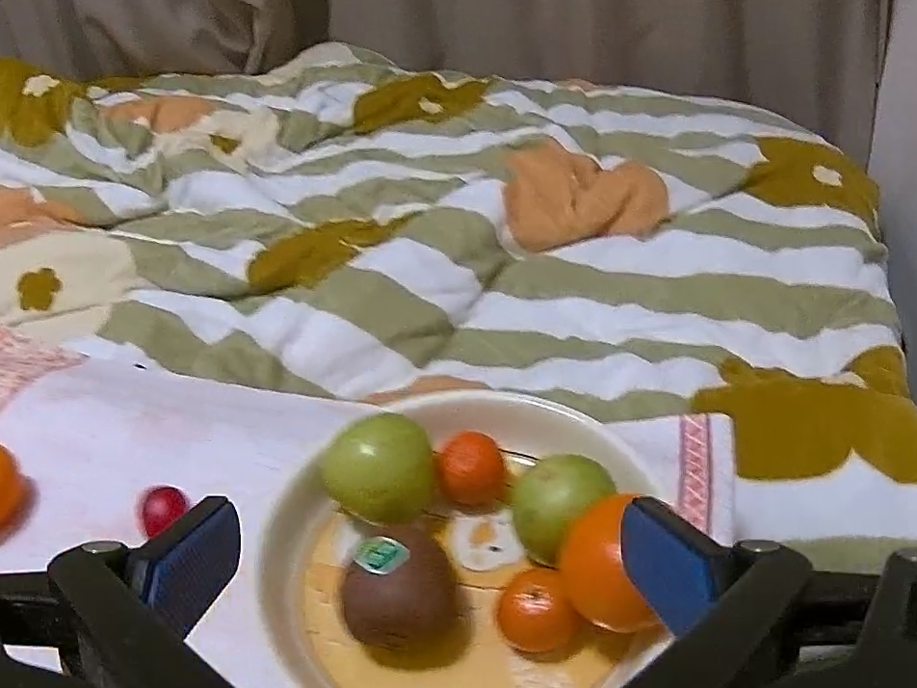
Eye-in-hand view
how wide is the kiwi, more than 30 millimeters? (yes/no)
Yes.
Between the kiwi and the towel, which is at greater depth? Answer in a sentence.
Of the kiwi and the towel, the one with the larger depth is the towel.
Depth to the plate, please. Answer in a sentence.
The plate is at a depth of 367 millimeters.
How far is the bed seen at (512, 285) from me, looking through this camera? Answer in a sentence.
In this image, the depth of the bed is roughly 834 millimeters.
